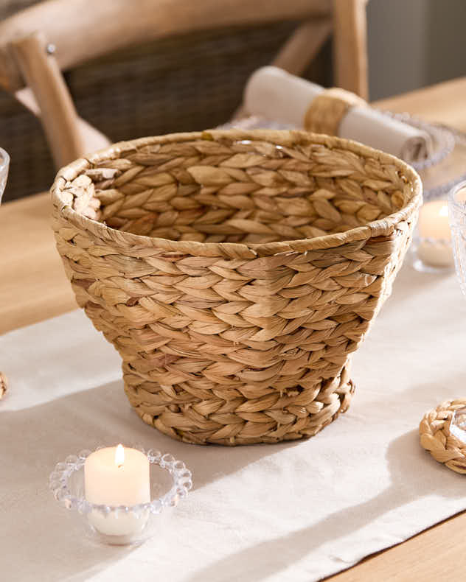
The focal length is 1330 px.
The z-distance from the camera to the glass votive holder at <122, 516> is 35 in.
Seen from the camera, the woven napkin ring at <330, 110> lies further off than the white pillar candle at <117, 488> by about 21 in.
The basket rim is at a depth of 35 in.
A straight line from the woven napkin ring at <330, 110> to the glass votive holder at <122, 516> would be 26 in long.
Behind the surface at <200, 339>, at a greater camera distance, sits the rolled white napkin at <353, 125>, by 19 in.
